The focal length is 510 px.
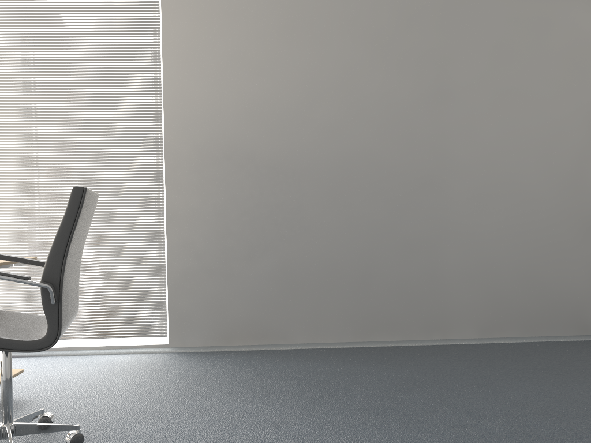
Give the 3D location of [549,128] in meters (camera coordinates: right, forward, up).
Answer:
(1.80, 3.62, 0.66)

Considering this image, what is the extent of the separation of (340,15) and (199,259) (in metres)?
1.96

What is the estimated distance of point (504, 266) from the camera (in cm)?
362

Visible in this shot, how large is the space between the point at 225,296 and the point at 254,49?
1.72 meters

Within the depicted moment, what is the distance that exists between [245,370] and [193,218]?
1101 millimetres

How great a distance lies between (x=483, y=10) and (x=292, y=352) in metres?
2.73

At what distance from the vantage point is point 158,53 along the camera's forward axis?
358 centimetres

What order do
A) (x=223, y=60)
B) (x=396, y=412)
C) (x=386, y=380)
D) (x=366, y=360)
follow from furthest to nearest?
(x=223, y=60) > (x=366, y=360) > (x=386, y=380) > (x=396, y=412)

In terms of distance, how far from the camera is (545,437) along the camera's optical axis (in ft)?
6.83

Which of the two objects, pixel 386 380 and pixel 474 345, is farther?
pixel 474 345

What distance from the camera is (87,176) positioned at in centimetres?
358

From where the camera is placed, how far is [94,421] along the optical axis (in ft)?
7.68

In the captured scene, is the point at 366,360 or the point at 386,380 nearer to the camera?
the point at 386,380

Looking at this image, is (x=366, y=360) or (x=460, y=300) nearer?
(x=366, y=360)

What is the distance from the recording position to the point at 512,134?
3.61 metres

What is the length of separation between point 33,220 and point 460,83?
3138 millimetres

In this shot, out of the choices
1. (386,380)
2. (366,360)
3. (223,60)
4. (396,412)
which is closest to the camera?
(396,412)

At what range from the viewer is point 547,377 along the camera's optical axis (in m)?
2.83

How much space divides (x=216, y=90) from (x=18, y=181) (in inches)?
59.4

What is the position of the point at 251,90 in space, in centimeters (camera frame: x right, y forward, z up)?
(-31, 354, 90)

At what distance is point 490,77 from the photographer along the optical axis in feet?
11.8

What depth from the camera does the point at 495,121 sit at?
3607mm

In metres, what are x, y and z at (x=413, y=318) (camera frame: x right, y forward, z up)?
(0.83, 3.60, -0.68)
